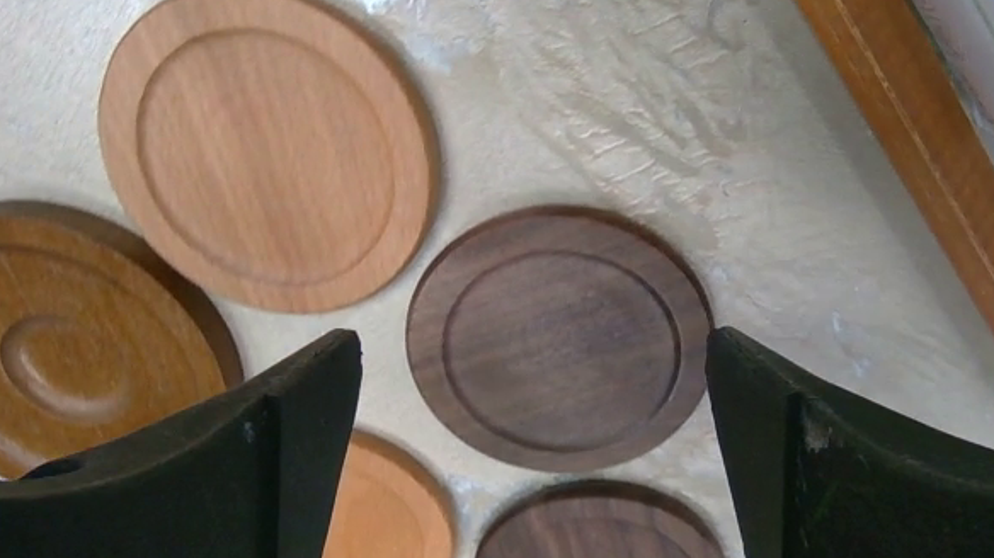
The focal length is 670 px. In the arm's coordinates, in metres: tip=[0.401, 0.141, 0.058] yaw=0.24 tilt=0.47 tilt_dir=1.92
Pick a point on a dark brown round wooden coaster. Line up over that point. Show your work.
Dark brown round wooden coaster: pixel (562, 324)
Spot straight below the gripper: (540, 270)
Error right in the image ~ 0.006 m
Error up in the image ~ -0.016 m
Image right, in the arm's axes = (cos(yaw), sin(yaw)) = (cos(0.24), sin(0.24)) = (0.971, 0.238)
Image up, in the arm's axes = (-sin(yaw), cos(yaw)) = (-0.238, 0.971)
Move = error right * image right + error up * image up = 0.006 * (0.971, 0.238) + (-0.016) * (-0.238, 0.971) = (0.010, -0.014) m
New position = tip + move = (0.401, 0.141) + (0.010, -0.014) = (0.411, 0.127) m
Distance to move = sqrt(0.010**2 + (-0.014)**2) = 0.017 m
Already lined up (within 0.02 m)? 0.017 < 0.02, so yes
